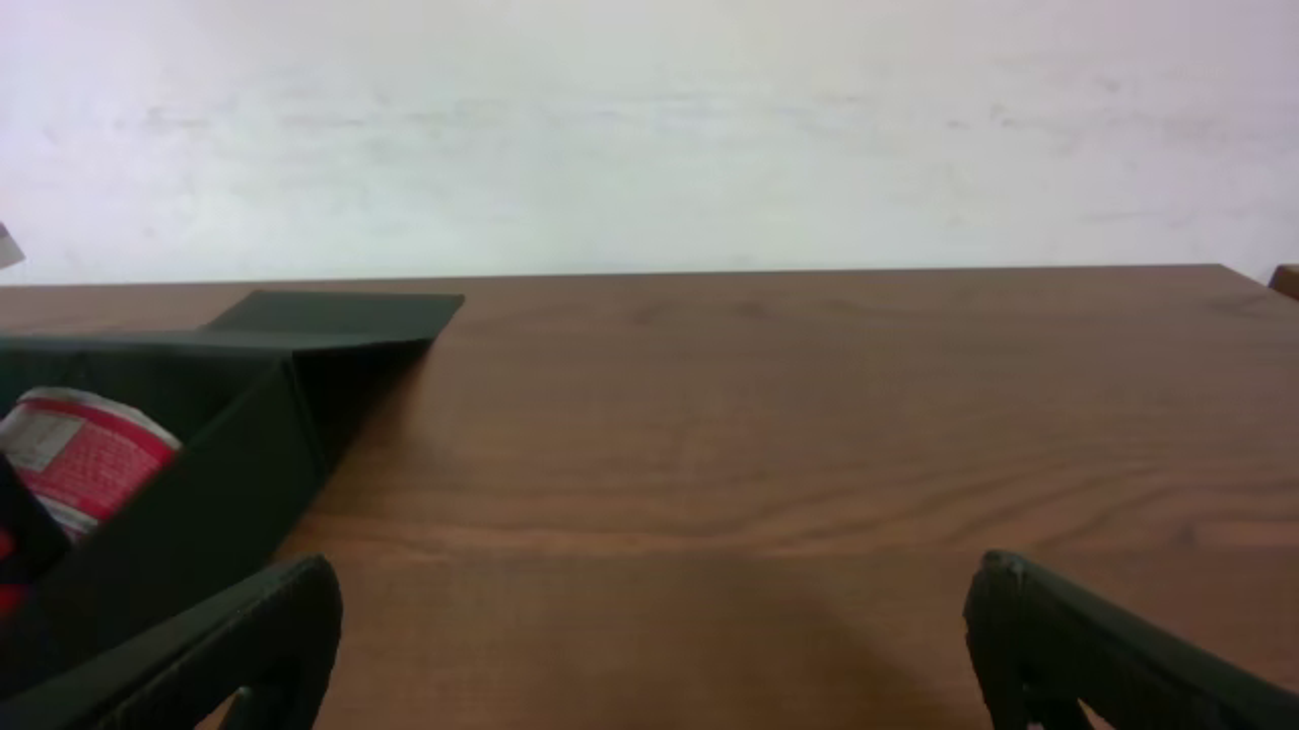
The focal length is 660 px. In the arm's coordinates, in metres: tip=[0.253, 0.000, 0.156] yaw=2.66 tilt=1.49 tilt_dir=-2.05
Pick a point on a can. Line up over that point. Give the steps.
Can: pixel (74, 457)
Going straight down, the gripper lands: below the image
Error right in the image ≈ -0.232 m
Error up in the image ≈ 0.140 m
Image right, in the arm's axes = (cos(yaw), sin(yaw)) = (cos(2.66), sin(2.66)) = (-0.886, 0.463)
Image up, in the arm's axes = (-sin(yaw), cos(yaw)) = (-0.463, -0.886)
Move = error right × image right + error up × image up = -0.232 × (-0.886, 0.463) + 0.140 × (-0.463, -0.886) = (0.141, -0.231) m
Target = tip + move = (0.253, 0.000) + (0.141, -0.231) = (0.394, -0.231) m
Length of the move = √(0.141² + (-0.231)²) = 0.271 m
Lined up to begin with (within 0.02 m)? 0.271 ≥ 0.02, so no
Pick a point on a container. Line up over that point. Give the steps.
Container: pixel (224, 457)
Going straight down, the gripper lands: below the image
Error right in the image ≈ -0.192 m
Error up in the image ≈ 0.164 m
Image right, in the arm's axes = (cos(yaw), sin(yaw)) = (cos(2.66), sin(2.66)) = (-0.886, 0.463)
Image up, in the arm's axes = (-sin(yaw), cos(yaw)) = (-0.463, -0.886)
Move = error right × image right + error up × image up = -0.192 × (-0.886, 0.463) + 0.164 × (-0.463, -0.886) = (0.094, -0.234) m
Target = tip + move = (0.253, 0.000) + (0.094, -0.234) = (0.347, -0.234) m
Length of the move = √(0.094² + (-0.234)²) = 0.252 m
Lined up to begin with (within 0.02 m)? 0.252 ≥ 0.02, so no
